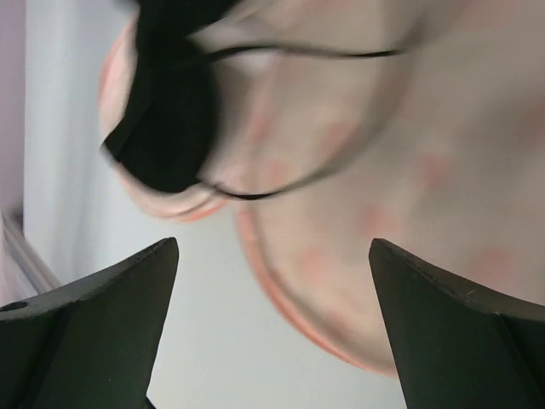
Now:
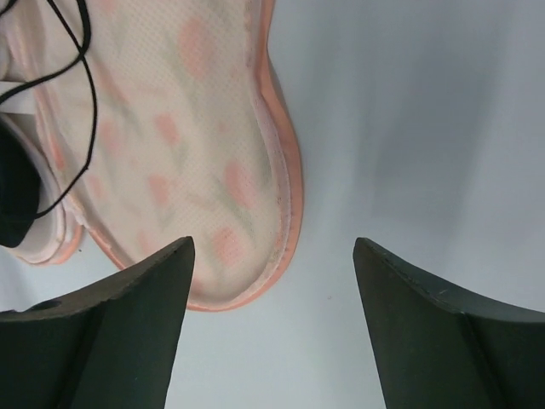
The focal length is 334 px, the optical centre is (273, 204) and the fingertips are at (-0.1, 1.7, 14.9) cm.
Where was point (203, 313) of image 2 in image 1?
[338, 360]
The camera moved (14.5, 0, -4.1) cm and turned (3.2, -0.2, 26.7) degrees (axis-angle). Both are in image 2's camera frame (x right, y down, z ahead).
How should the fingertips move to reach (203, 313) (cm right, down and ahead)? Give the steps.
Match in image 1: (338, 360)
Lens distortion: small
With the camera's turn undone = (338, 360) rotated by (-3.2, 0.2, -26.7) degrees = (410, 335)
Shift in x = 410 - 203 = 207 px
Pixels from centre = 410 - 273 = 137 px
Depth = (focal length · move right - pixels from centre · move ahead) / shift = (334 · 14.5 - 137 · (-4.1)) / 207 = (4843 - (-561.7)) / 207 = 5404.7 / 207 = 26.1 cm
Right of the camera = (x - centre x) · depth / focal length = (203 - 273) · 26.1 / 334 = -5.5 cm
Down from the camera = (y - centre y) · depth / focal length = (313 - 204) · 26.1 / 334 = 8.5 cm
Offset = (right, down, depth) - fingertips = (-5.5, 8.5, 26.1) - (-0.1, 1.7, 14.9) = (-5.4, 6.8, 11.2) cm
Would the fingertips close on that exact spot? no
